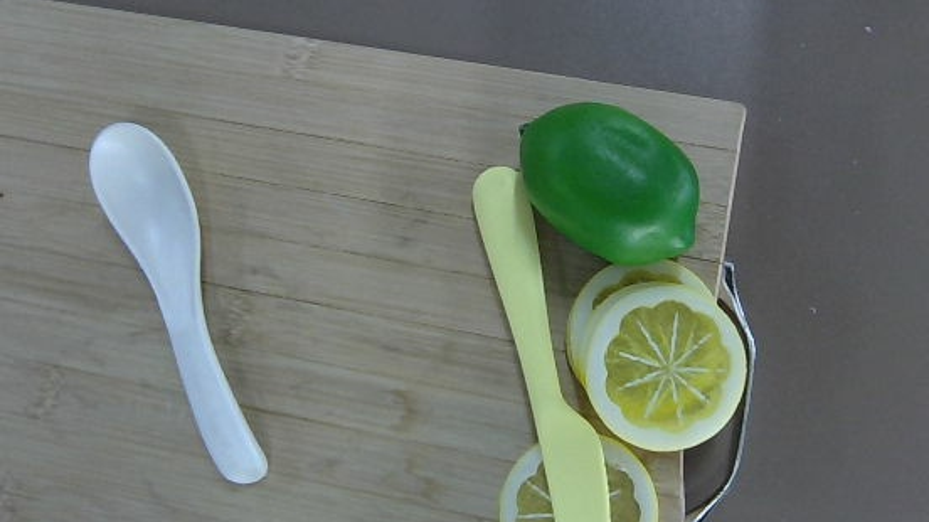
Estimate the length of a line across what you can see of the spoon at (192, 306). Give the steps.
Real size ~ 14.9 cm
Opposite edges: (113, 125), (265, 474)
Size in pixels = sqrt((265 - 113)**2 + (474 - 125)**2) = 381 px
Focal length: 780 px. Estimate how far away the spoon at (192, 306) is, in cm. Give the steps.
Depth = focal length * real size / size in pixels = 780 * 14.9 / 381 = 30.5 cm
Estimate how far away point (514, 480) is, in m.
0.292
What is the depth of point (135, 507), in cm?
30.7
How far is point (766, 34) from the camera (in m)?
0.329
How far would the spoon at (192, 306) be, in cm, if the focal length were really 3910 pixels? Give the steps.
Depth = focal length * real size / size in pixels = 3910 * 14.9 / 381 = 152.9 cm
